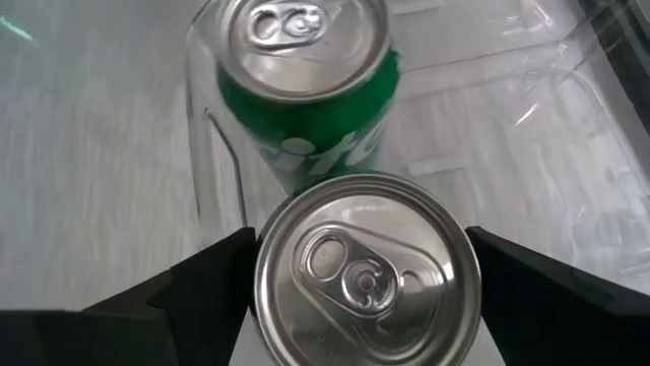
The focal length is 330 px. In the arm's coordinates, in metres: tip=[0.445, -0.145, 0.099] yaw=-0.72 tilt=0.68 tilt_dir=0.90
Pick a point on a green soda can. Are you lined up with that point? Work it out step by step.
Green soda can: at (368, 272)
Where the gripper would land if it went straight down: (361, 240)
Gap right in the image ≈ 0.000 m
Gap up in the image ≈ -0.012 m
Image right, in the arm's axes = (cos(yaw), sin(yaw)) = (cos(-0.72), sin(-0.72)) = (0.752, -0.659)
Image up, in the arm's axes = (-sin(yaw), cos(yaw)) = (0.659, 0.752)
Move = gap right * image right + gap up * image up = 0.000 * (0.752, -0.659) + (-0.012) * (0.659, 0.752) = (-0.008, -0.009) m
Target = tip + move = (0.445, -0.145) + (-0.008, -0.009) = (0.437, -0.154) m
Length of the move = sqrt((-0.008)^2 + (-0.009)^2) = 0.012 m
Lined up (within 0.02 m)? 0.012 < 0.02, so yes
